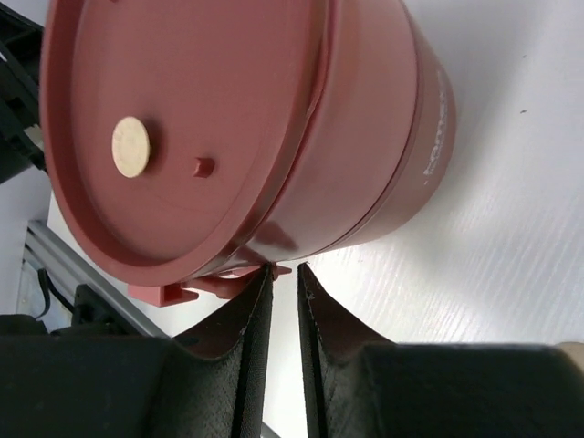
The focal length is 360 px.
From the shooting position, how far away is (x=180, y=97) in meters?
0.12

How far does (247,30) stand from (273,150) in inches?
1.50

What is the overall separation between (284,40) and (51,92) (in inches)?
4.76

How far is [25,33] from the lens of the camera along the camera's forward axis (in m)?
0.19

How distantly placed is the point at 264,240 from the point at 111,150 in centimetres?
8.0

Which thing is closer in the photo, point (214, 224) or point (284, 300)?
point (214, 224)

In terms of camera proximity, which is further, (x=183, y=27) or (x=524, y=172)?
(x=524, y=172)

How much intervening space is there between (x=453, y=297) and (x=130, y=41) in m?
0.21

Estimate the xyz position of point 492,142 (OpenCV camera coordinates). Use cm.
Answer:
(11.4, -4.5, 20.2)

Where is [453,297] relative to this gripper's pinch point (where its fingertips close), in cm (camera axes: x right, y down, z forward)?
(10.2, 2.6, 6.7)

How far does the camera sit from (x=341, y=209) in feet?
0.43

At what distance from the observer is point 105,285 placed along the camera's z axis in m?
0.45

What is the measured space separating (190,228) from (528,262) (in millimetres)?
180

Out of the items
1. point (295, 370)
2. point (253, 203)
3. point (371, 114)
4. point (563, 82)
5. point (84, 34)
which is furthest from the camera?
point (295, 370)

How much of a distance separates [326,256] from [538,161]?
0.473 ft

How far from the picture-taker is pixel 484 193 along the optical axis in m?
0.20

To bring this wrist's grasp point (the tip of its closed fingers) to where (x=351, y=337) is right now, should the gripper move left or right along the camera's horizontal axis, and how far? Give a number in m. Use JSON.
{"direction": "right", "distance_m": 0.017}

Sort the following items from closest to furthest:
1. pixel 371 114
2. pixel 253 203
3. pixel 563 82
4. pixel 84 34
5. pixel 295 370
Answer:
1. pixel 253 203
2. pixel 371 114
3. pixel 84 34
4. pixel 563 82
5. pixel 295 370

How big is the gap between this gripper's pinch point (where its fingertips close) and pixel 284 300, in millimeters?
150

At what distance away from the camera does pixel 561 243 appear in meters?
0.18

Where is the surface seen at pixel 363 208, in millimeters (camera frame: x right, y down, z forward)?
(29, -5, 146)

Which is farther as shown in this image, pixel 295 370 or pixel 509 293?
pixel 295 370

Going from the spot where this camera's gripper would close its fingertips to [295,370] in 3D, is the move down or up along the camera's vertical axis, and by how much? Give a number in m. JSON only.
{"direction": "down", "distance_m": 0.099}

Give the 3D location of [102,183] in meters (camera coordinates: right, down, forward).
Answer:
(-0.080, -0.016, 0.150)

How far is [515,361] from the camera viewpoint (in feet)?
0.11

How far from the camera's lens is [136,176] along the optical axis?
136mm

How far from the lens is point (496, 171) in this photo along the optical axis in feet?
0.66
